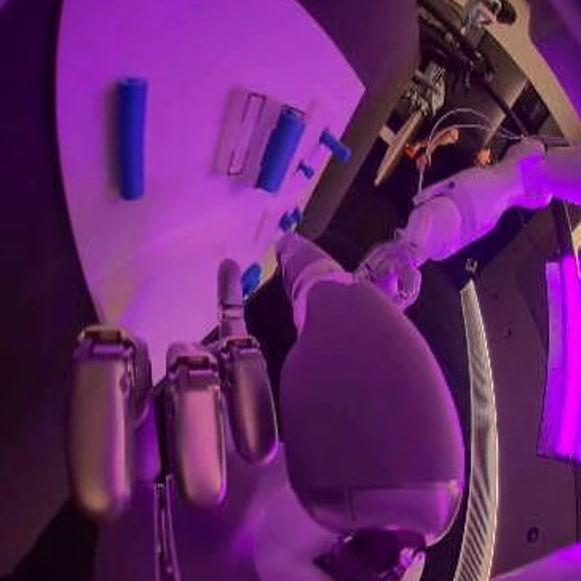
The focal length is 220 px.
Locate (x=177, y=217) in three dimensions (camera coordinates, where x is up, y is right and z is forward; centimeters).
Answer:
(4.9, -9.0, 15.8)

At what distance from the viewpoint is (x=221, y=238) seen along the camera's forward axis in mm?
233

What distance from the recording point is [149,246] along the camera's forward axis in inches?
5.71

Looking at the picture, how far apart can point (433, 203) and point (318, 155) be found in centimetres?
22.8

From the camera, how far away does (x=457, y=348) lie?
172.6 centimetres

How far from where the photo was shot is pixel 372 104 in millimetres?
375

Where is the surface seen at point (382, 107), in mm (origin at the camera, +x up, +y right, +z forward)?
(361, 226, 439)

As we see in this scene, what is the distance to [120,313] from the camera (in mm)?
149

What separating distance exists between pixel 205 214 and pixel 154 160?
3.00 inches

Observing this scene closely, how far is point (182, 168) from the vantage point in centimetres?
13.4

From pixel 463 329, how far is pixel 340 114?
2.656 m

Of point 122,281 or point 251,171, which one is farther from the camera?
point 251,171

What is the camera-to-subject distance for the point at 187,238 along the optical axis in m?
0.183

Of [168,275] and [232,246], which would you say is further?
[232,246]

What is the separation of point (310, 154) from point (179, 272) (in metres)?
0.215

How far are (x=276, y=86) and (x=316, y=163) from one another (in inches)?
7.25

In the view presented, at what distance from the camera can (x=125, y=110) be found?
67mm

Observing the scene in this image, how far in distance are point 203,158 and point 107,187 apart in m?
0.073

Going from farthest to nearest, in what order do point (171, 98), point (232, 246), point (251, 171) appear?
point (232, 246) → point (251, 171) → point (171, 98)

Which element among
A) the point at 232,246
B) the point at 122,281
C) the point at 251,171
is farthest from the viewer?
the point at 232,246

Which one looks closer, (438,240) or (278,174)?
(278,174)

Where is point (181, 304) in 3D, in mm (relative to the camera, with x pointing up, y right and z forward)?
(-11, -130, 235)

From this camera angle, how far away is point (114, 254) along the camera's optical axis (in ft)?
0.384
